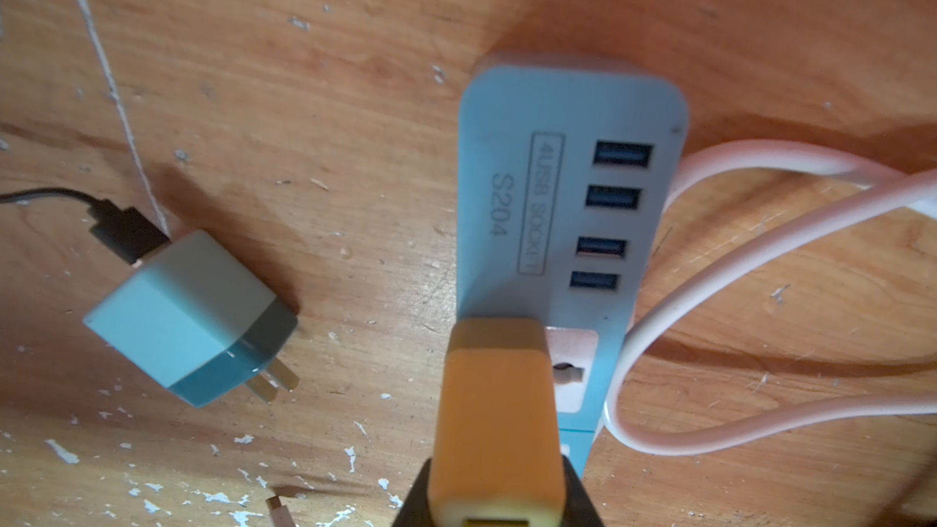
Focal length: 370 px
Is the long blue power strip located left or right of the gripper in the camera view?
Options: right | left
right
Does the yellow adapter lie more than 5.2 cm away from the gripper's fingertips in a direct line?
Options: Yes | No
No
Picture-wise, does getting the long blue power strip to the yellow adapter require moving it down or up?
Options: up | down
down
